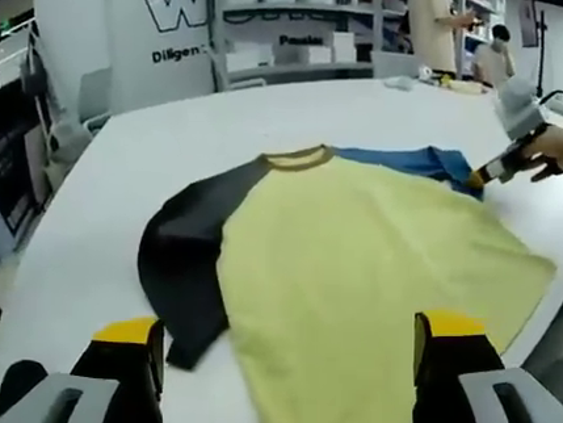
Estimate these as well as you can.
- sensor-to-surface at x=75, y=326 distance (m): 0.211
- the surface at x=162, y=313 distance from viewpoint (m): 0.230
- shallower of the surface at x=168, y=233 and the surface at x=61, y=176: surface at x=168, y=233
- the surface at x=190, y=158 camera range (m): 0.517
